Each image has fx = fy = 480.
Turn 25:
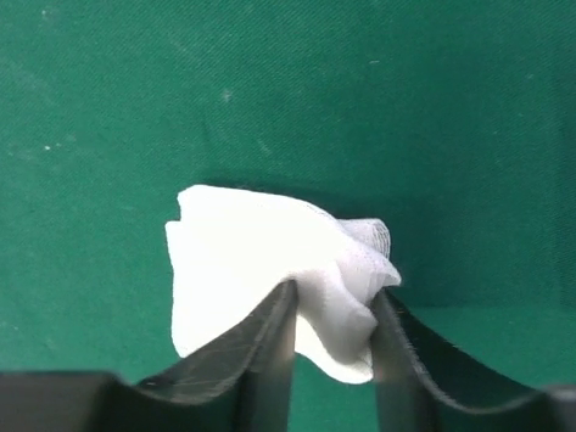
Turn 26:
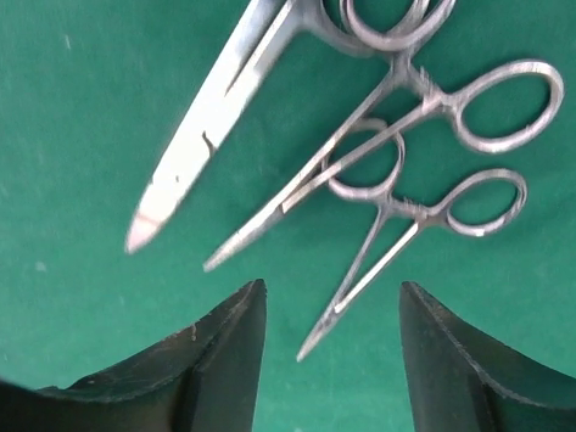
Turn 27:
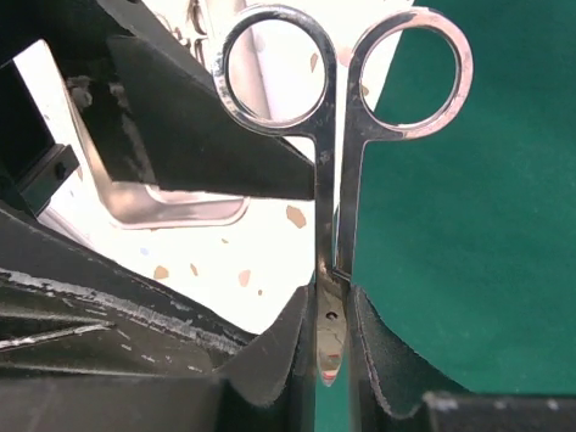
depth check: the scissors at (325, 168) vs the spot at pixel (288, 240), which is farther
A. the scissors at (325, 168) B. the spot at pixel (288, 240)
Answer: B
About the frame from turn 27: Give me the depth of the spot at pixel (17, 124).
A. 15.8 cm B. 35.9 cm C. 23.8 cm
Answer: A
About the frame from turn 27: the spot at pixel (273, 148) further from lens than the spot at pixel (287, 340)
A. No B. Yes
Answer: B
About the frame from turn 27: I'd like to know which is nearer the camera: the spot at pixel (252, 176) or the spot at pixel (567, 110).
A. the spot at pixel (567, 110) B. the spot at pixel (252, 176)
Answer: B
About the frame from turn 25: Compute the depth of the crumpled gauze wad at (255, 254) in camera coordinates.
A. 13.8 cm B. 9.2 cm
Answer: A
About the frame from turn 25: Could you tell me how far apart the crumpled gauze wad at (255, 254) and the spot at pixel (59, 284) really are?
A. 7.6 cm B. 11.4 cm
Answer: A
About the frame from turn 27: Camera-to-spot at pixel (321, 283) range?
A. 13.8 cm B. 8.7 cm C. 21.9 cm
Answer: A
